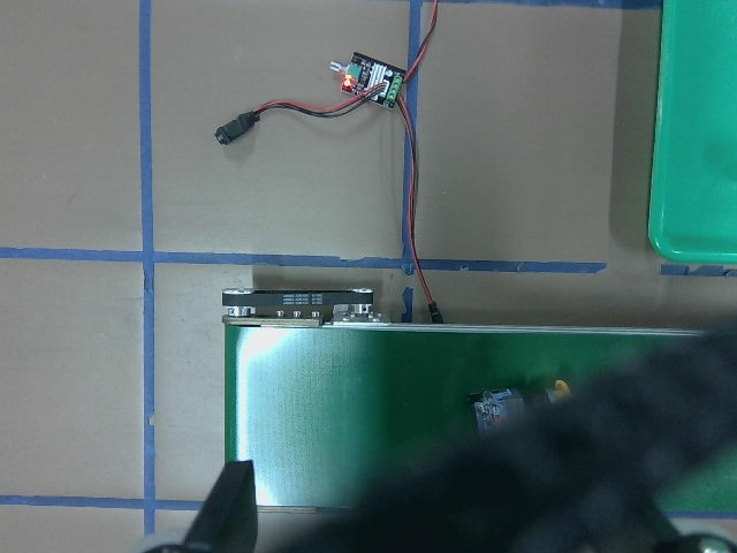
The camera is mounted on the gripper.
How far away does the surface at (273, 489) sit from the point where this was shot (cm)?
about 43.9 centimeters
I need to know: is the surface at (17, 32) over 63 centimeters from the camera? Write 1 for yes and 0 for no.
0
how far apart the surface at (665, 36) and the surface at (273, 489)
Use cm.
about 51.2 centimeters
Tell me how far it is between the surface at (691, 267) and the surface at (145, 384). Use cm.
about 52.5 centimeters
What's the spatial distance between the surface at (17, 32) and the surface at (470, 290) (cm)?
about 47.1 centimeters
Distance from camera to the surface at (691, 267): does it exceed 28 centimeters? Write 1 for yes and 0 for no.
1
